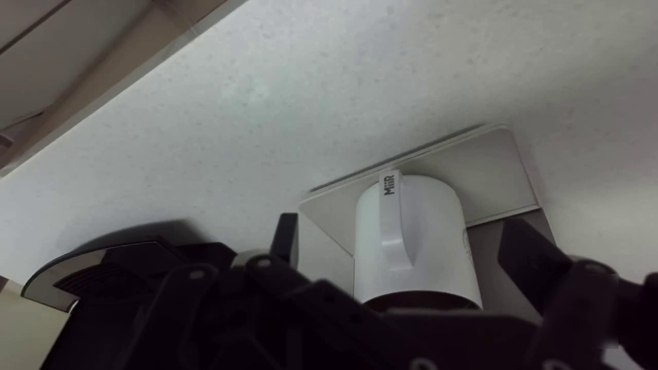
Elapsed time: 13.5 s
Input: How do the point at pixel 391,215 and the surface at 151,70 compare, which is closer to the camera?
Output: the point at pixel 391,215
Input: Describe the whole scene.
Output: A white mug lies on or near a flat, light-coloured panel on a pale speckled surface, with its handle facing the camera. Dark gripper fingers reach in from the bottom of the view on both sides of it. A curved black object sits at the lower left, and a brownish area is visible past the surface's edge at the upper left.
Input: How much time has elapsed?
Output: The elapsed time is 13.5 seconds.
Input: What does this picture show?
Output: It shows a close view from a gripper with its dark fingers around a white mug over a pale speckled surface.
Input: Is the surface at 136,201 further back in the scene than the surface at 439,328? Return a boolean.
Output: true
Input: Find the distance between the surface at 416,66 and the camera. Use centimetres.
Output: 24.6 centimetres
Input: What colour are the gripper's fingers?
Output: Black
